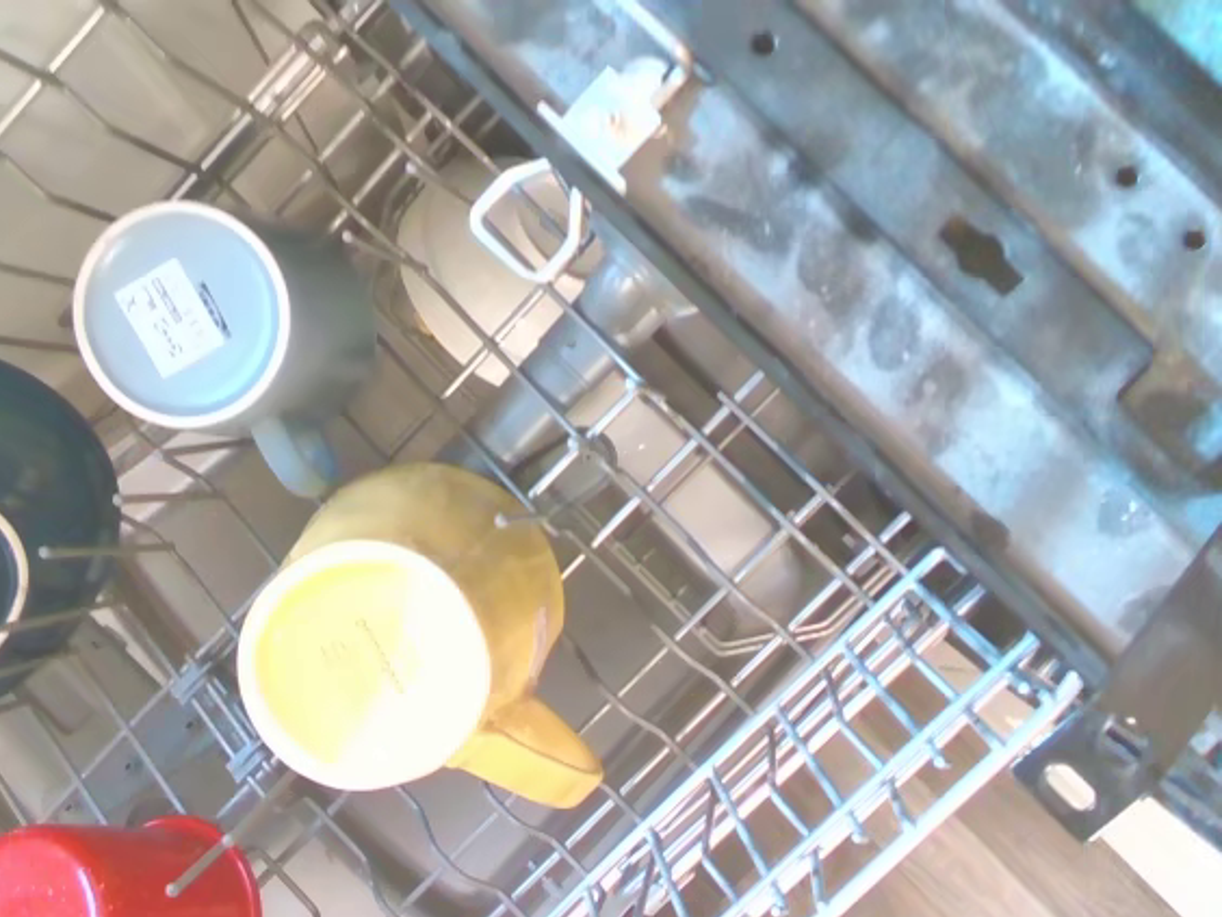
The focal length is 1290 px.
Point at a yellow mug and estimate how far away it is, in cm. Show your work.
Position in the image: (395, 640)
Edge pixels: (414, 777), (441, 464)
Size in the image = √((441 − 414)² + (777 − 464)²) = 314 px
Physical size ≈ 10.7 cm
Depth = focal length × physical size / size in the image = 1290 × 10.7 / 314 = 44.0 cm
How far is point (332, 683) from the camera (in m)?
0.406
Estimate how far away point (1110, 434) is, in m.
0.280
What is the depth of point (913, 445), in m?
0.291
